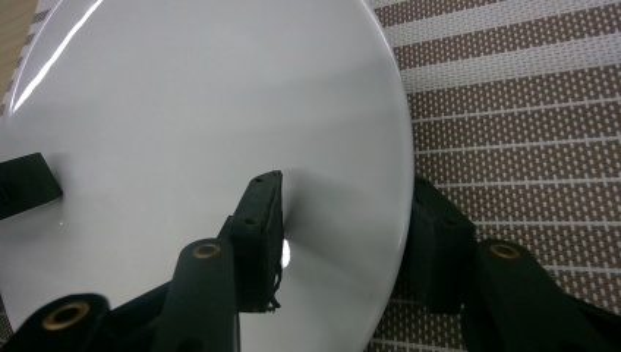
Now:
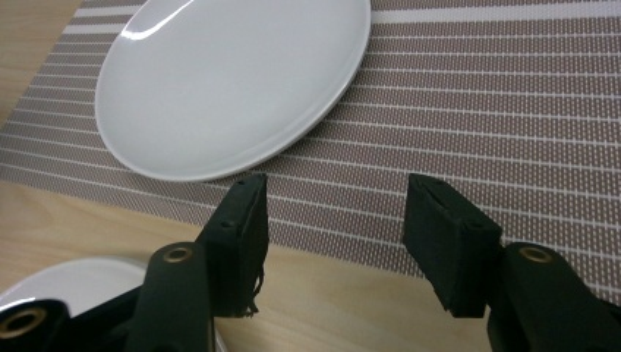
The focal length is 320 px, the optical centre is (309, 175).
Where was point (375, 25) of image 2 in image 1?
[413, 95]
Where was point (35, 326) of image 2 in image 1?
on the gripper
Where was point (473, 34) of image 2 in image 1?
[613, 92]
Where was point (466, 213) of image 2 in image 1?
on the gripper
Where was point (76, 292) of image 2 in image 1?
out of view
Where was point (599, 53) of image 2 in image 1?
out of view
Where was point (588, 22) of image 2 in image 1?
out of view
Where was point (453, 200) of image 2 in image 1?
on the gripper
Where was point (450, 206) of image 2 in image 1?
on the gripper
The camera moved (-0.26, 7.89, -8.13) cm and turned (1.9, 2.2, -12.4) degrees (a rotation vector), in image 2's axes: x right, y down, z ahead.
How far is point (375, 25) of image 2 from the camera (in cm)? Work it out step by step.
Same point in image 1: (413, 95)
Lens distortion: small
Without the rotation = (413, 95) rotated by (-1.9, -2.2, 12.4) degrees = (412, 129)
Shift in y = 129 - 25 = 104 px
Pixels from centre = 129 - 175 = -46 px
Depth = (focal length · move down - pixels from centre · move ahead) / shift = (320 · 7.89 - (-46) · (-8.13)) / 104 = (2524.8 - 373.98) / 104 = 2150.82 / 104 = 20.7 cm
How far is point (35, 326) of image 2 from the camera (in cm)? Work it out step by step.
Same point in image 1: it moves with the camera, so can't triangulate
Depth by eye ≈ 5.3 cm
